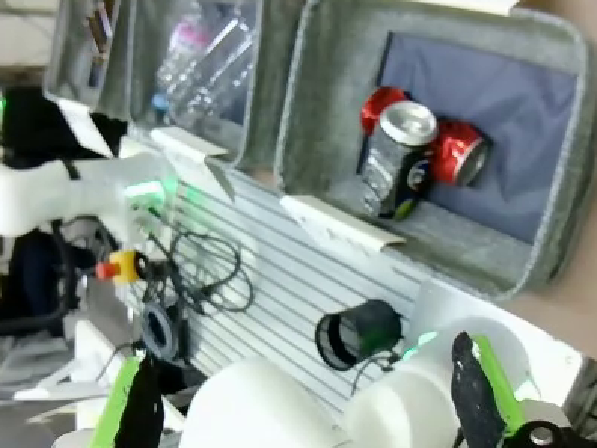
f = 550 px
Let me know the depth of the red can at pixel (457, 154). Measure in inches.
19.0

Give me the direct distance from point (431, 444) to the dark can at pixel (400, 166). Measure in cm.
25.6

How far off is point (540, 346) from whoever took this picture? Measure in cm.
61.5

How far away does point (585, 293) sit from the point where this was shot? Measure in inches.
17.9

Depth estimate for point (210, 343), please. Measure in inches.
43.7

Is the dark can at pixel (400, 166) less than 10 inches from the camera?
No

